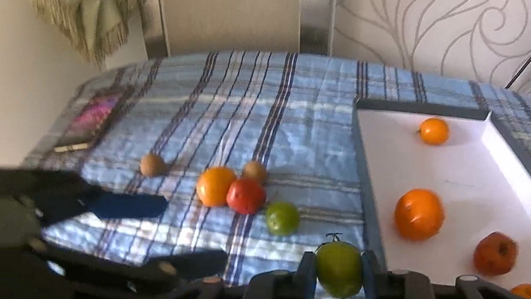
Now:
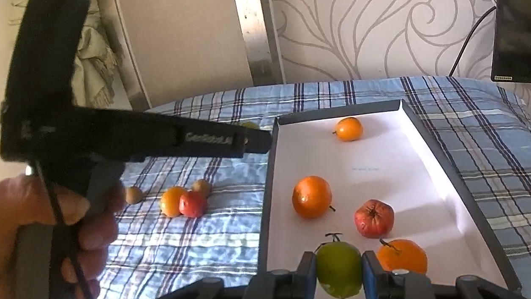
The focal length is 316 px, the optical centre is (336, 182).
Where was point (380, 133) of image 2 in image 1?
[463, 143]
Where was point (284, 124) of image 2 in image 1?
[362, 110]
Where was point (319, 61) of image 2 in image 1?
[375, 41]
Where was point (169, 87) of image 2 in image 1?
[197, 36]
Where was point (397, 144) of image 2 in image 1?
[483, 160]
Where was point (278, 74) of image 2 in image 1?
[328, 46]
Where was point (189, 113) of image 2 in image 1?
[225, 70]
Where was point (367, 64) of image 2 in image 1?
[424, 57]
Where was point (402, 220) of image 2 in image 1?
hidden
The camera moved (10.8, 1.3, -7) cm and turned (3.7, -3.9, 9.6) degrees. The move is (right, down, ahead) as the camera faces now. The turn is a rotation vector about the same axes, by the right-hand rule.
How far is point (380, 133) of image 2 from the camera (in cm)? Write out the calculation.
In image 1: (463, 143)
Lens distortion: too large to triangulate
Estimated depth ≈ 41.2 cm
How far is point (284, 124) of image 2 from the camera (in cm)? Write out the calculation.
In image 1: (362, 110)
Lens distortion: small
With the camera's turn undone = (362, 110) rotated by (-3.7, 3.9, -9.6) degrees = (373, 126)
Disparity in x = 373 - 284 = 89 px
Pixels from centre = 373 - 336 = 37 px
Depth = (focal length * move right - pixels from centre * move ahead) / disparity = (316 * 10.8 - 37 * (-7)) / 89 = (3412.8 - (-259)) / 89 = 3671.8 / 89 = 41.3 cm
